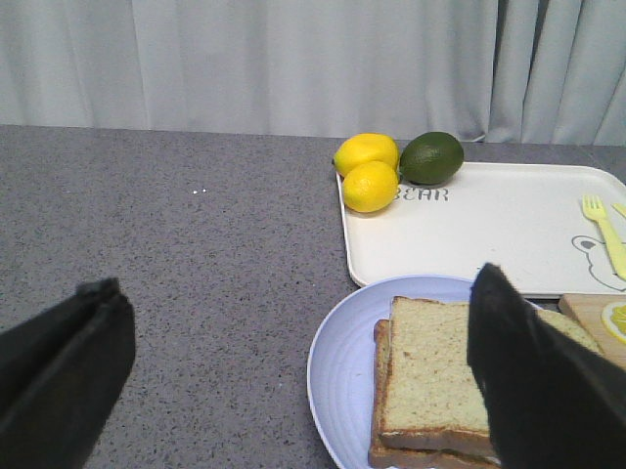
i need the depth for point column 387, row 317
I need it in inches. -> 16.3 inches.
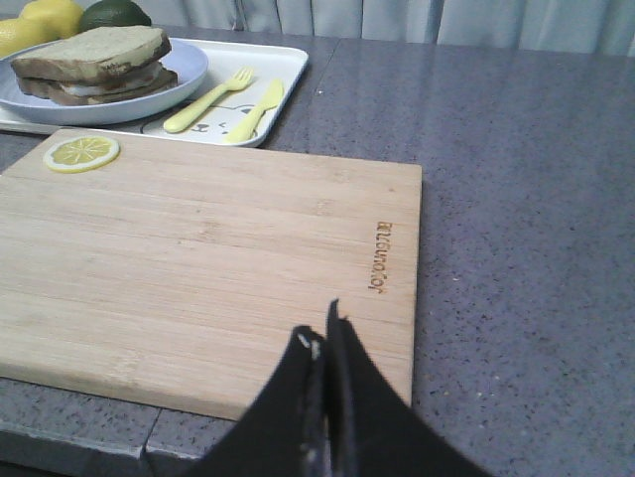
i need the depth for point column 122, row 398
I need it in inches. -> 10.0 inches.
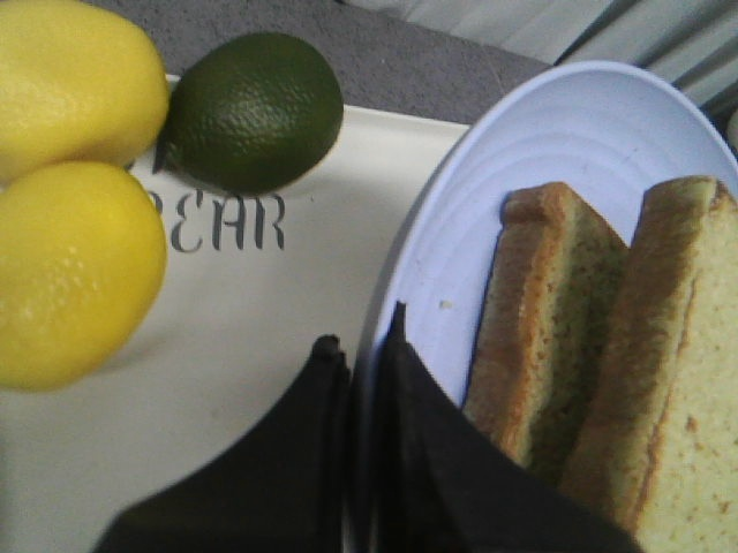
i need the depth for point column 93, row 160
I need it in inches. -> 8.2 inches.
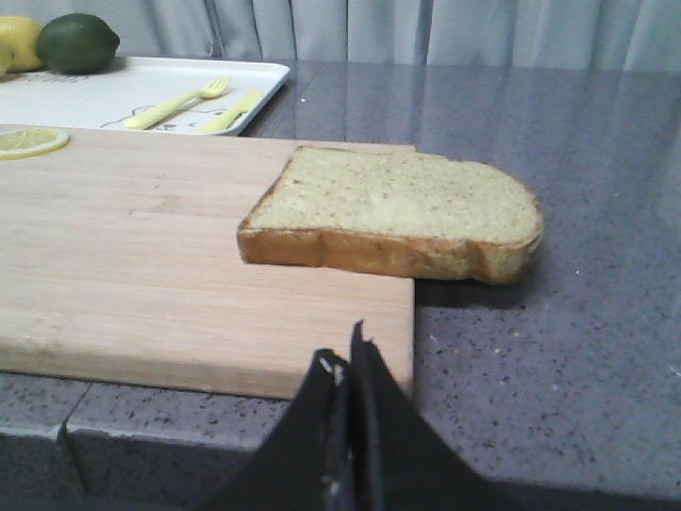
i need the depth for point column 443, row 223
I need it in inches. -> 9.9 inches.
